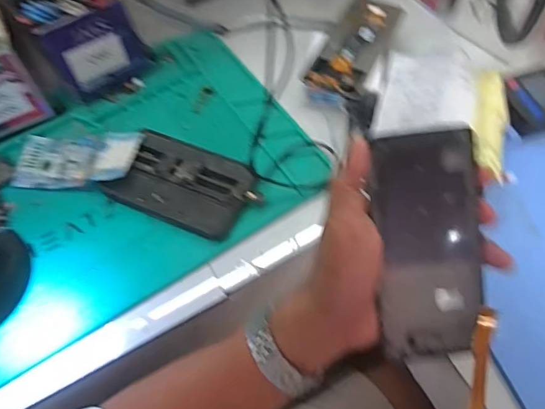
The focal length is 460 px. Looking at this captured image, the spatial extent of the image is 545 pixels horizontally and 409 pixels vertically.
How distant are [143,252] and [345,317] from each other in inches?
9.26

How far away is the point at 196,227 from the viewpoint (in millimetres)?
468

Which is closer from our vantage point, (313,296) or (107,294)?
(313,296)

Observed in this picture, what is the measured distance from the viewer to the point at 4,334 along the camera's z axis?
0.43m

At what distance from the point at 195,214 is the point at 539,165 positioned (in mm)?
360

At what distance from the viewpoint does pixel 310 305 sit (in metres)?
0.31

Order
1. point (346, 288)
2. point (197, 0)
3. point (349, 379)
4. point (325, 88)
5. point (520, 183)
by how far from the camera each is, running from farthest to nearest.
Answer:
point (197, 0) > point (349, 379) > point (325, 88) > point (520, 183) > point (346, 288)

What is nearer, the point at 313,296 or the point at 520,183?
the point at 313,296

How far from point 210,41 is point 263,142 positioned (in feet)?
0.59

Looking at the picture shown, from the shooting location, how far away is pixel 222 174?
478mm

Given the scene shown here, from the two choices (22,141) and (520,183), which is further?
(22,141)

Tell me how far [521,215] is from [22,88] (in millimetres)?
531

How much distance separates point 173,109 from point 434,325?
38.4 cm

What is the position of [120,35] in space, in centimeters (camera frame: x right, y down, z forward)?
(-17.0, -18.9, 52.7)

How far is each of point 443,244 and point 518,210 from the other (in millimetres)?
195

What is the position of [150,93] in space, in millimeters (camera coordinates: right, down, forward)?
(-146, -133, 564)

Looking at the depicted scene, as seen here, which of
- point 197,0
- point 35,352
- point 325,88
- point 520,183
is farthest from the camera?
point 197,0

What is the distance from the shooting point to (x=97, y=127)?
1.782 ft

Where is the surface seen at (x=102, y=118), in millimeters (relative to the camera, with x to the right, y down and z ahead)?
(-198, -100, 550)

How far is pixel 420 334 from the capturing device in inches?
12.67

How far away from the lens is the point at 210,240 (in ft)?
1.52

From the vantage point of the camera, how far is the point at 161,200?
478 millimetres

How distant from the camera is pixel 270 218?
481 mm
